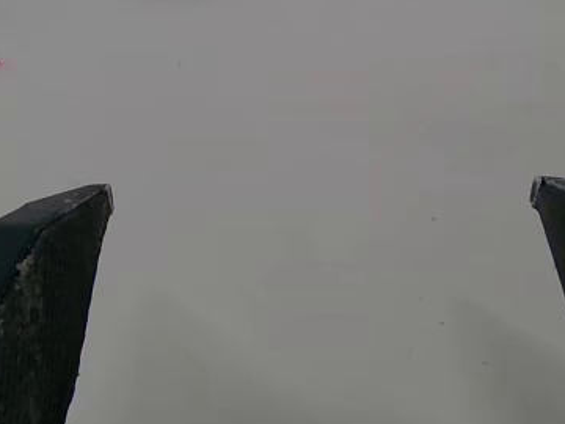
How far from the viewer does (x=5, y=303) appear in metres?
0.065

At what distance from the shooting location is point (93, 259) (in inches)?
3.80

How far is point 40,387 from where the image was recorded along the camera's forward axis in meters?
0.075

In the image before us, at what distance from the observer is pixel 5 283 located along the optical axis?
0.066 m

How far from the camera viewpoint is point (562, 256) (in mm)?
96

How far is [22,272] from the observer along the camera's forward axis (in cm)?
6.9

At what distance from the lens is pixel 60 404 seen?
0.082 m
